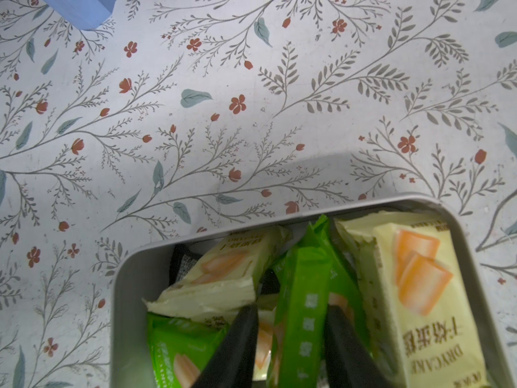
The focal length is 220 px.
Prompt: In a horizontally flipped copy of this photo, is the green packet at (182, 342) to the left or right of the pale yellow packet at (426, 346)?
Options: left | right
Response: right

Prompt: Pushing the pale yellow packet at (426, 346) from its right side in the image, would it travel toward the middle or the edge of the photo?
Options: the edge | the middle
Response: the middle

